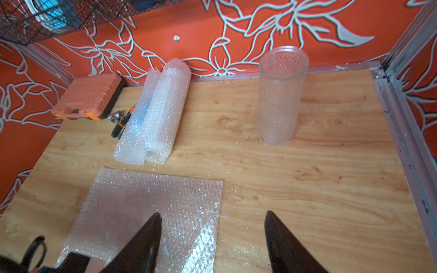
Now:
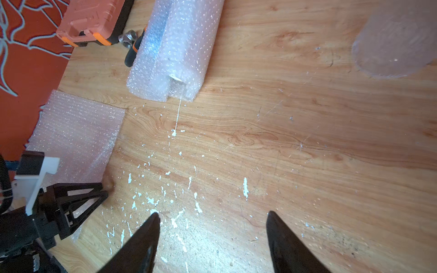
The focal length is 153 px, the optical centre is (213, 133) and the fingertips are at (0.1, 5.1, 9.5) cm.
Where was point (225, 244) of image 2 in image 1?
out of view
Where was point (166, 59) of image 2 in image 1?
[145, 139]
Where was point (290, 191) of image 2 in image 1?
[230, 225]
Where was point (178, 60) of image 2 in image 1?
[153, 139]
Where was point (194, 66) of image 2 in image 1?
[164, 142]
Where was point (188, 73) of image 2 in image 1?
[160, 147]
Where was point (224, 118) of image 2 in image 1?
[187, 175]
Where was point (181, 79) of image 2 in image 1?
[155, 151]
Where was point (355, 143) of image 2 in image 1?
[264, 186]
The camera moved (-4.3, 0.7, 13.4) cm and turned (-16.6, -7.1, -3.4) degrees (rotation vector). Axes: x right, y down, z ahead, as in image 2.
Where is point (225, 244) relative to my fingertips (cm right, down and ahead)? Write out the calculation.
Match in image 1: out of view, so can't triangulate
Depth ≈ 23.9 cm
Right of the camera ≈ 1.8 cm
Down from the camera ≈ 16.3 cm
From the fingertips = (right, down, depth) − fingertips = (1.8, 16.3, 23.9) − (0.1, 5.1, 9.5) = (1.7, 11.2, 14.4) cm
Is that point where the fingertips would close? no
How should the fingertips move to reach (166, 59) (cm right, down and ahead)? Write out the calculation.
Match in image 1: (145, 139)
Lens distortion: small, but non-square pixels can throw off triangulation
Depth ≈ 25.4 cm
Right of the camera ≈ -7.9 cm
Down from the camera ≈ -11.5 cm
From the fingertips = (right, down, depth) − fingertips = (-7.9, -11.5, 25.4) − (0.1, 5.1, 9.5) = (-8.0, -16.6, 15.9) cm
Is that point where the fingertips would close? no
